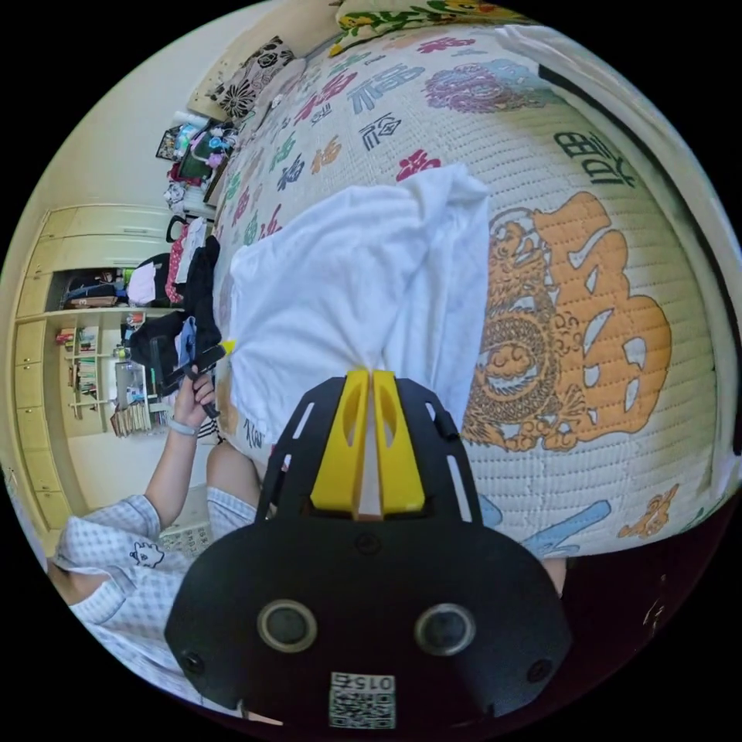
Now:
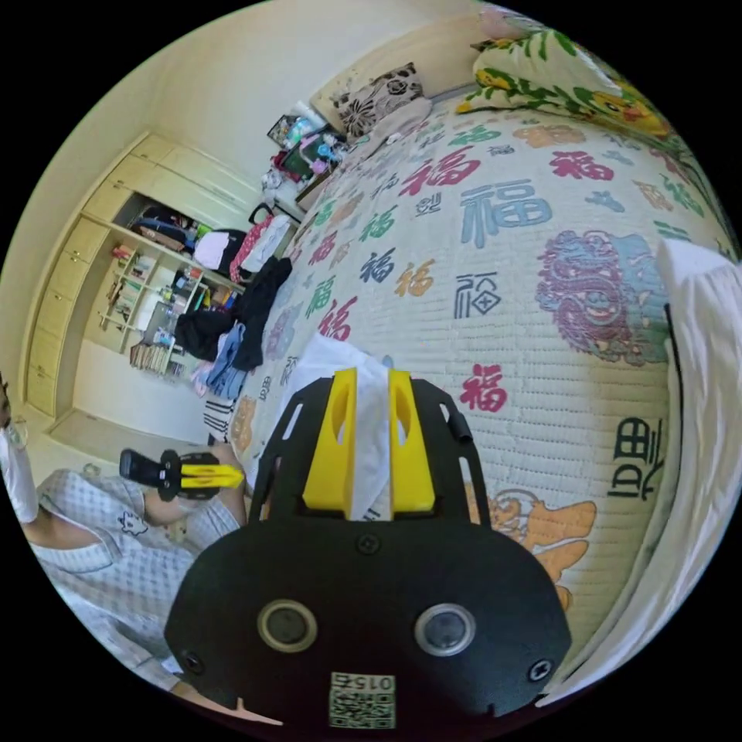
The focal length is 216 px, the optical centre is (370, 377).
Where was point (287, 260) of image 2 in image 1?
[213, 239]
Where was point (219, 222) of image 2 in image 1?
[140, 258]
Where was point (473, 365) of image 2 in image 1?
[398, 163]
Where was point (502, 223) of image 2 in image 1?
[384, 90]
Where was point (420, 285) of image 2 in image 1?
[331, 155]
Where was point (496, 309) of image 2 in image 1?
[400, 126]
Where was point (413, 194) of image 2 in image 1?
[306, 117]
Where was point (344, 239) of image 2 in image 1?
[256, 184]
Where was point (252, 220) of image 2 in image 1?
[170, 238]
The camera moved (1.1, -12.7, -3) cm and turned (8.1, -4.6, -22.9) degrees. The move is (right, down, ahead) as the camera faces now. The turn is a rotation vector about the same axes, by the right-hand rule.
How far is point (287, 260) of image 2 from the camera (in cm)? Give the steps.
Same point in image 1: (213, 239)
Lens distortion: too large to triangulate
Depth by eye ≈ 59.8 cm
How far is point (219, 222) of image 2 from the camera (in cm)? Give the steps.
Same point in image 1: (140, 258)
Lens distortion: too large to triangulate
Depth by eye ≈ 143.4 cm
